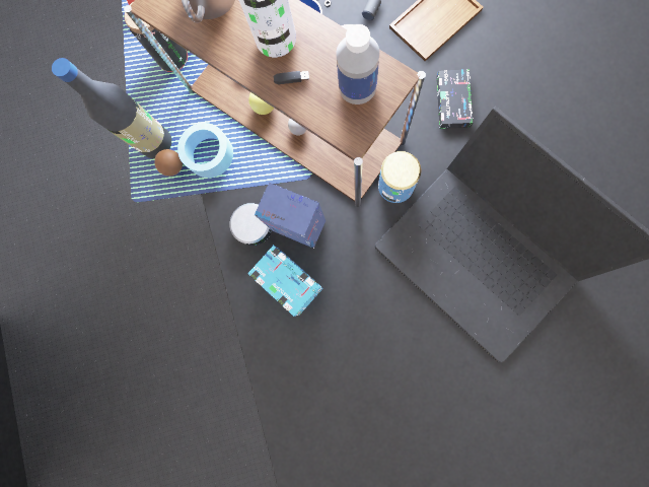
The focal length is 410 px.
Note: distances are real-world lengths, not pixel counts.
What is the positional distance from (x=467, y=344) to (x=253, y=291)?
0.446 meters

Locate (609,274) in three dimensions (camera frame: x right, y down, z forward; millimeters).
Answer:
(562, 61, 816)

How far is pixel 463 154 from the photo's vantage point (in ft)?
2.592

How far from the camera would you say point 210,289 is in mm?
1630

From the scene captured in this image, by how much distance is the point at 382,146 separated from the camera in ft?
2.875

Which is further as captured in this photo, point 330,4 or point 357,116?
point 330,4

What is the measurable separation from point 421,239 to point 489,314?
0.639 ft

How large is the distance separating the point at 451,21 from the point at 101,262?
151.9 centimetres

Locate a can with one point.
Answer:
(399, 177)

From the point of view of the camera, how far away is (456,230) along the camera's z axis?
0.839m

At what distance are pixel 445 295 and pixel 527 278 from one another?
0.536 ft

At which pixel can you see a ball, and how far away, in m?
(167, 162), 0.863 m

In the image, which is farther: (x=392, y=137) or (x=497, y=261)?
(x=392, y=137)

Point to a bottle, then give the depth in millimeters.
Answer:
(357,65), 533 millimeters

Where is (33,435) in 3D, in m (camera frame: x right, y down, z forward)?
(-1.123, 0.743, 1.603)

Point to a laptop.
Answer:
(508,235)

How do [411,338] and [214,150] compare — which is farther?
[214,150]

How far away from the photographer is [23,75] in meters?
1.832

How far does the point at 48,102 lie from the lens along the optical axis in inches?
70.99

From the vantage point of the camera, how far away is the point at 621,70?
0.872 meters

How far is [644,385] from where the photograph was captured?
30.84 inches
